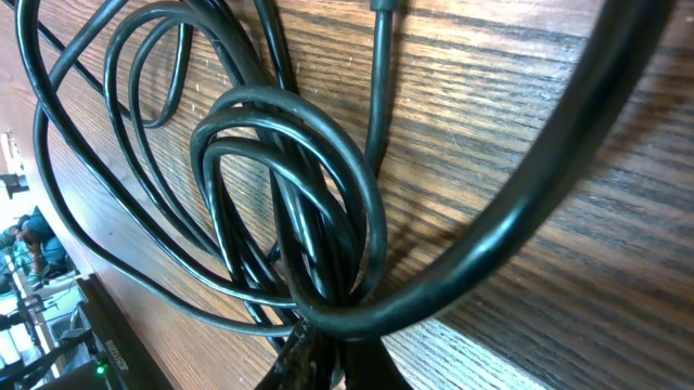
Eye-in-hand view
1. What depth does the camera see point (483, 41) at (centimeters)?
7.1 cm
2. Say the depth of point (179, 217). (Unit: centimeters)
16.6 cm
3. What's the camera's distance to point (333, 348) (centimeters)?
7.3 cm
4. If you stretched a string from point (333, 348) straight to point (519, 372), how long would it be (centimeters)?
4.7 cm
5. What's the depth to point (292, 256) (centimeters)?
9.1 cm
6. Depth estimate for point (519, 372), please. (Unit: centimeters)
8.4 cm
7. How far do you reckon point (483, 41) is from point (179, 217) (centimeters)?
14.8 cm
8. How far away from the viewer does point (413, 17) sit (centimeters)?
7.9 cm
